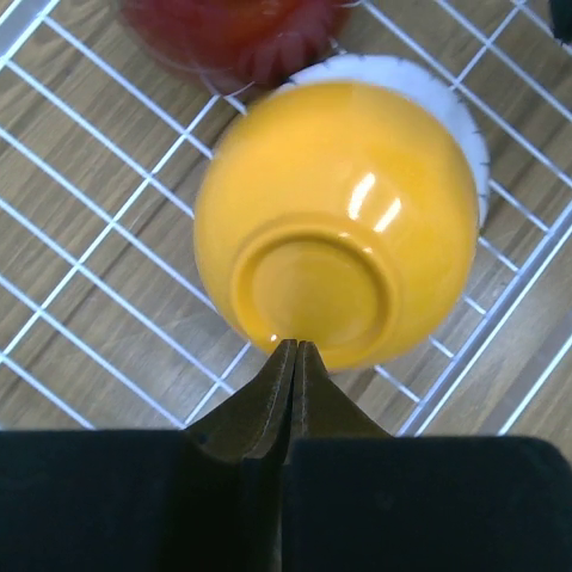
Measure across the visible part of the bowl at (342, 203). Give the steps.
Real size ≈ 9.4 cm
Opposite edges: (208, 168), (474, 245)
Size in pixels = √((474 − 208)² + (245 − 168)²) = 277 px
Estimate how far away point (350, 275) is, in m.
0.136
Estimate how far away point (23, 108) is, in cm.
25.5
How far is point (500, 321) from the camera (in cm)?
27.2
